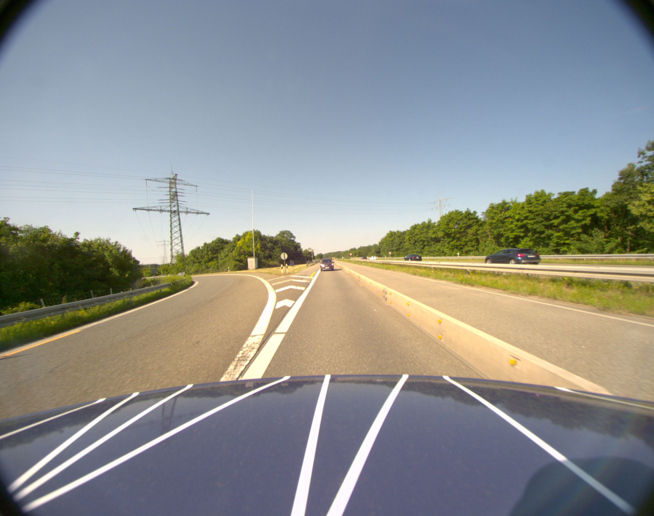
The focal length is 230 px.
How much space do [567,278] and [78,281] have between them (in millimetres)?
27980

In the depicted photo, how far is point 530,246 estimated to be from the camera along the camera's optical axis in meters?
29.6

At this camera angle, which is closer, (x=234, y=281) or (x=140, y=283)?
(x=234, y=281)

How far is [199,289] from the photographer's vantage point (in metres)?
18.0

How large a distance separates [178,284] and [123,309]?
379 inches

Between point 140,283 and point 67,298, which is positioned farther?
point 140,283

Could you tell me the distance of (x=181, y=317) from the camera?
7.88 m

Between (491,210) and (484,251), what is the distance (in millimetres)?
7468

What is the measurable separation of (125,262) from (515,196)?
49.5 metres

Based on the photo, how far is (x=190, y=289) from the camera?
63.0 feet

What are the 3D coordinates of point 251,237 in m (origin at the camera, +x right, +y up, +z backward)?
(-22.61, 6.91, -67.90)

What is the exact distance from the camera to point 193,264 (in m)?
62.3

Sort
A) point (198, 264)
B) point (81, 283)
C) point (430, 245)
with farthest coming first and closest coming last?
1. point (198, 264)
2. point (430, 245)
3. point (81, 283)

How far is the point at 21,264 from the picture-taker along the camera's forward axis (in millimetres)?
11603

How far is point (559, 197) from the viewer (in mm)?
26084

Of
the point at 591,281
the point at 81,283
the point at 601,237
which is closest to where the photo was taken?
the point at 591,281

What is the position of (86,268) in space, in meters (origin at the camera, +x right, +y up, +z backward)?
(-20.50, -0.65, -19.44)

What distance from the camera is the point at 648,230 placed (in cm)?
1745

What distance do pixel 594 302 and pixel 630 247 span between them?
28.6 metres

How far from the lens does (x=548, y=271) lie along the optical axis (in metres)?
8.00

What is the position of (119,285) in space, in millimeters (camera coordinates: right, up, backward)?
(-18438, -2186, -20275)

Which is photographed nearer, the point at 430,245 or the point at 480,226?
the point at 480,226

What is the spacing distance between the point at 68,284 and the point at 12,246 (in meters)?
4.78
